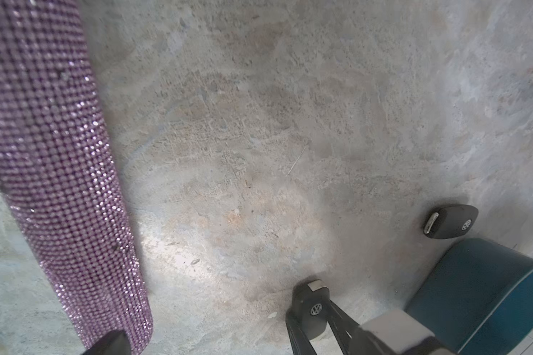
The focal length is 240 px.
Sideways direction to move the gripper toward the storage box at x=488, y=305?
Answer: right
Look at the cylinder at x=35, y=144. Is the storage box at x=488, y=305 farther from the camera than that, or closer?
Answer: farther
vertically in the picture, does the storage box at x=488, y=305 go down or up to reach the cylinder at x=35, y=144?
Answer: up
